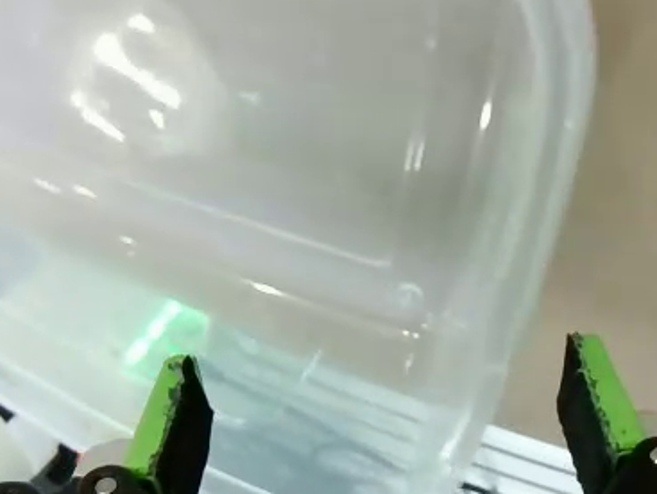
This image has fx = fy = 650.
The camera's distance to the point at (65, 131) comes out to 11 inches.
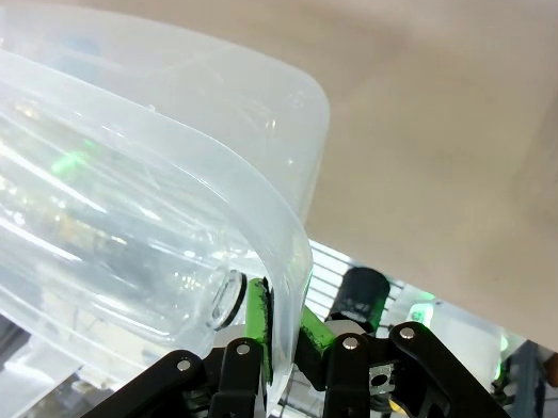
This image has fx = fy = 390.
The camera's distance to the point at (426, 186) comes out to 13 inches.
